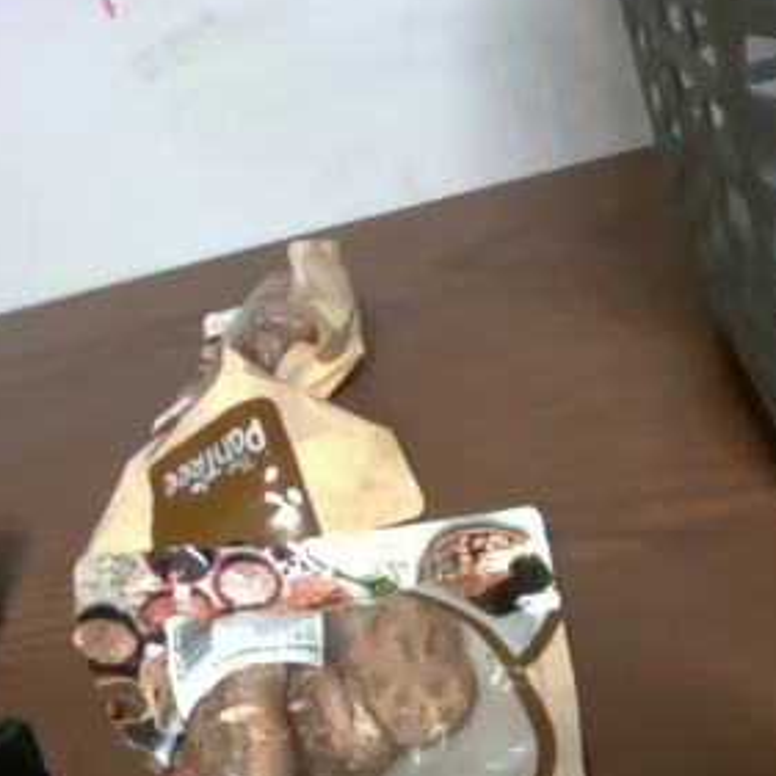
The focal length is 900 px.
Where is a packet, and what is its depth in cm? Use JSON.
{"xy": [363, 711], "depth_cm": 25.9}
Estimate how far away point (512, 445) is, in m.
0.392
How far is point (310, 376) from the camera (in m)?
0.438
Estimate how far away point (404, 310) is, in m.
0.510
